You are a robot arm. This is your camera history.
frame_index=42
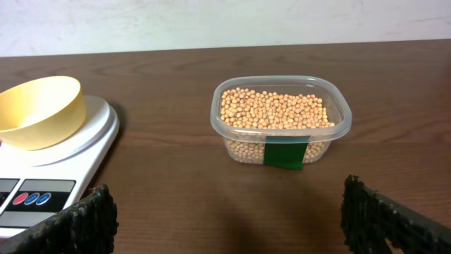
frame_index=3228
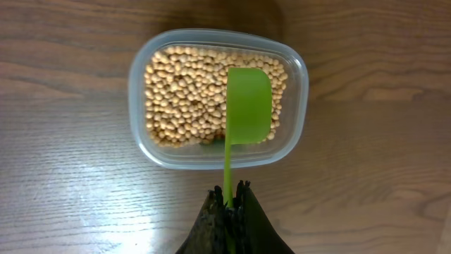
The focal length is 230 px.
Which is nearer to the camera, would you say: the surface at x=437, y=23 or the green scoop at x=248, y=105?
It's the green scoop at x=248, y=105.
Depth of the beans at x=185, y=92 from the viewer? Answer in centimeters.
It's roughly 20.6 centimetres from the lens.
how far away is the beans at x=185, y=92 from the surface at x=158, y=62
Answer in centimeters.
Roughly 3.7 centimetres in a straight line.
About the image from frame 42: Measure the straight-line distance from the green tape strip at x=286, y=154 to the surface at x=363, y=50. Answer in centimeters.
Just about 41.3 centimetres.
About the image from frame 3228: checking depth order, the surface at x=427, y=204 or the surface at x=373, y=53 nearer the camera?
The surface at x=373, y=53 is closer to the camera.
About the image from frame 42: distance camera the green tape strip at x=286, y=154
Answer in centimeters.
It's about 26.7 centimetres away.
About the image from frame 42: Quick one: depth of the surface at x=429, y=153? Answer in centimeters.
It's about 29.0 centimetres away.
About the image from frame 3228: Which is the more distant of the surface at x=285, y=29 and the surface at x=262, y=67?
the surface at x=285, y=29
